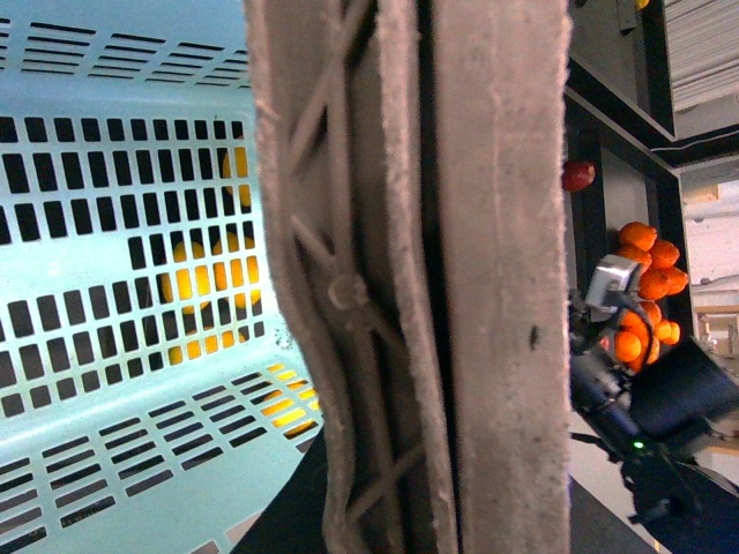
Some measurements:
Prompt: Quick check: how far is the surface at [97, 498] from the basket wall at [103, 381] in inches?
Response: approx. 3.6 inches

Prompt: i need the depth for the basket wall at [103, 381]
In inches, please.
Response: approx. 11.9 inches

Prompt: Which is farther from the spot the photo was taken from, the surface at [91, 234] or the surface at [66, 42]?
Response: the surface at [91, 234]

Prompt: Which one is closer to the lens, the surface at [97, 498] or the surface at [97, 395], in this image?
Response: the surface at [97, 498]

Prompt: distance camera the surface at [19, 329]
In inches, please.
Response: approx. 11.0 inches

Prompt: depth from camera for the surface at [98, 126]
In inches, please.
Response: approx. 10.5 inches

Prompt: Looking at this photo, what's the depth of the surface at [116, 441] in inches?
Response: approx. 10.9 inches

